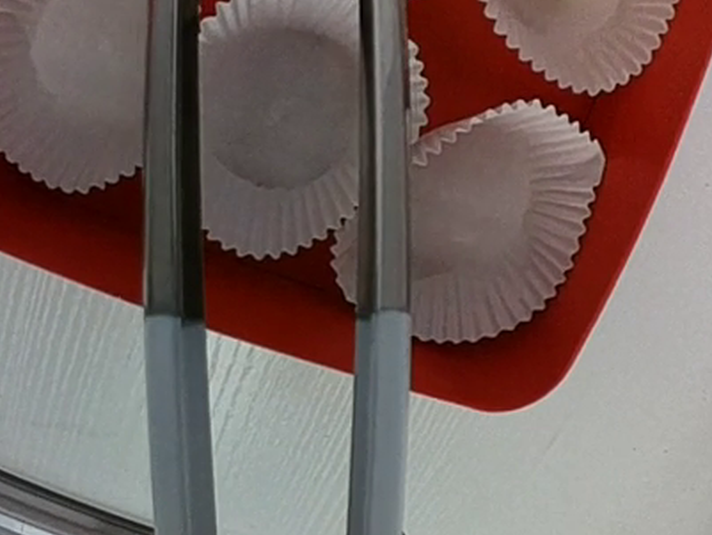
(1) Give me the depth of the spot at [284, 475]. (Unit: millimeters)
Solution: Roughly 234 millimeters
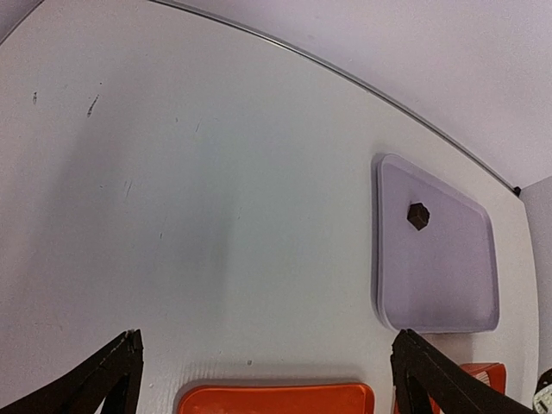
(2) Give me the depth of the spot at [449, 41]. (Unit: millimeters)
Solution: Roughly 339 millimeters
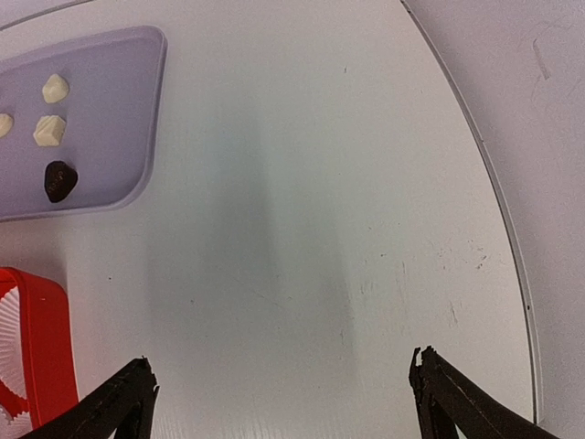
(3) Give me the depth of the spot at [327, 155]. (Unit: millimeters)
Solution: Roughly 264 millimeters
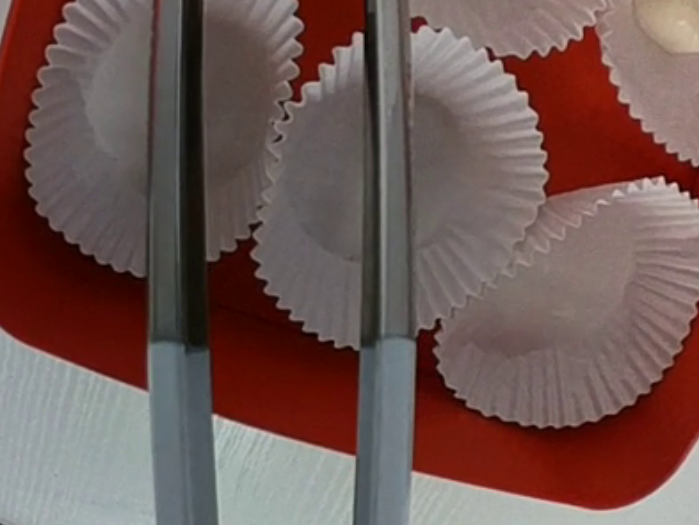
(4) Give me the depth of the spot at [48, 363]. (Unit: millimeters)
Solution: Roughly 183 millimeters
